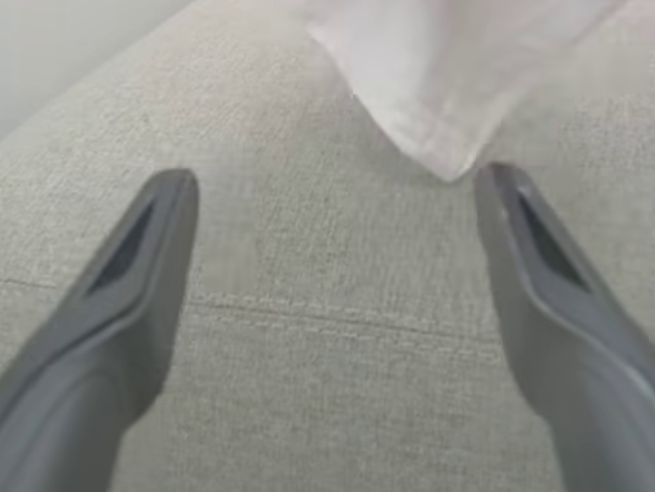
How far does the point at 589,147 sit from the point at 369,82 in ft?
0.308

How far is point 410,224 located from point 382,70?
0.059 metres

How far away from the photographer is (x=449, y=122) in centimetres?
28.7

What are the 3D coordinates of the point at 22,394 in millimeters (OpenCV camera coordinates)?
(-29, 14, 74)

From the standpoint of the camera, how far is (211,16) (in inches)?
19.83

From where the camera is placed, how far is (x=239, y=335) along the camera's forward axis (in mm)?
283

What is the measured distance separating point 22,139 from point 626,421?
0.396 metres

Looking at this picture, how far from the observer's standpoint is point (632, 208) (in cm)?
26.9

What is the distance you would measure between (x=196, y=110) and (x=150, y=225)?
0.951ft

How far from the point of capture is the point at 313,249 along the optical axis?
288 mm

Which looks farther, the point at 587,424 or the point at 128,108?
the point at 128,108

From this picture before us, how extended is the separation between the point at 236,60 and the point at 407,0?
0.180m

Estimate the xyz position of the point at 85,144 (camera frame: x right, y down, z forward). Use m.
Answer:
(-0.118, -0.051, 0.372)

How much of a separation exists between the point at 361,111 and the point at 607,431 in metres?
0.285

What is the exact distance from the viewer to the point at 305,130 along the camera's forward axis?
13.30 inches

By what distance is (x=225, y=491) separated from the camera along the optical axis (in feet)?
0.962

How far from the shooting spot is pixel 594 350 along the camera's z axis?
7.1 centimetres

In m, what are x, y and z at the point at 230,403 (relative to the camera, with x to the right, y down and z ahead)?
(-0.034, 0.055, 0.283)

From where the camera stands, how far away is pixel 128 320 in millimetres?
84
